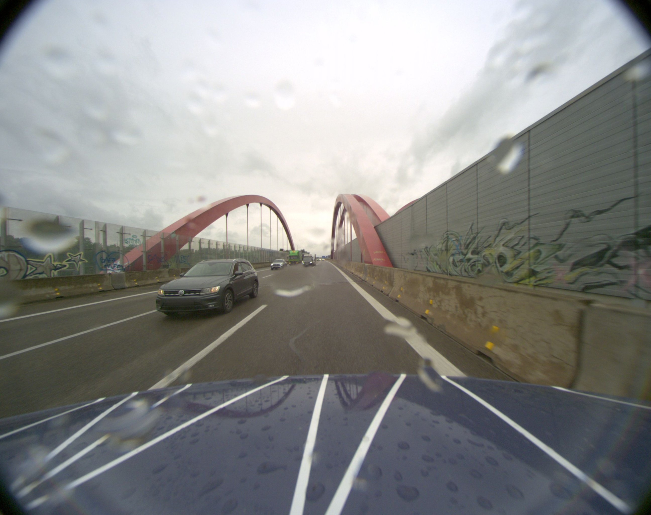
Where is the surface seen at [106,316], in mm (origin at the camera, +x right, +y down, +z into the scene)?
(-7226, 1833, 7487)

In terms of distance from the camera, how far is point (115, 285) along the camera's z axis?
543 inches

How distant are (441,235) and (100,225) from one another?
1946 cm

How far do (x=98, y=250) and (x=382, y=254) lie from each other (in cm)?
1871

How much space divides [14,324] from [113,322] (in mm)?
3159

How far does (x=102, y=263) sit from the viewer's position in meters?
14.1

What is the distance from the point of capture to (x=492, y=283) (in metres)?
7.11

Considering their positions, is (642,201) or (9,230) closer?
(642,201)

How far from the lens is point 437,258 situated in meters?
10.7

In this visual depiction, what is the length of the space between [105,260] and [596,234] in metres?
21.7

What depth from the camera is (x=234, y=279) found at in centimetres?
748

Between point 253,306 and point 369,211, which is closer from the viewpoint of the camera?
point 253,306

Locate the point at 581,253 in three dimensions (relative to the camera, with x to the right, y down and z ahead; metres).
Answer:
(5.16, -0.13, 4.64)

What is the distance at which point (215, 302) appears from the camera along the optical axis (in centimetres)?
626

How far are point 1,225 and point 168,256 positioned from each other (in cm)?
1102

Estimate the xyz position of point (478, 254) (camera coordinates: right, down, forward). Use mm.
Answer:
(5126, -177, 7731)

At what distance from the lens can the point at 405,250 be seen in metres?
15.1

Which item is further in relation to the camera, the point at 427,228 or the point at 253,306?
the point at 427,228

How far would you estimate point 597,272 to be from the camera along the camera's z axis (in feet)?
14.1

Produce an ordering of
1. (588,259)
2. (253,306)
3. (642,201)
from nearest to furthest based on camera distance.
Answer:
(642,201), (588,259), (253,306)

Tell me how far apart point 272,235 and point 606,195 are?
64673 mm

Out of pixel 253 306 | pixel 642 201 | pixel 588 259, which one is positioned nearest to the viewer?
pixel 642 201

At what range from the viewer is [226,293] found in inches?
263
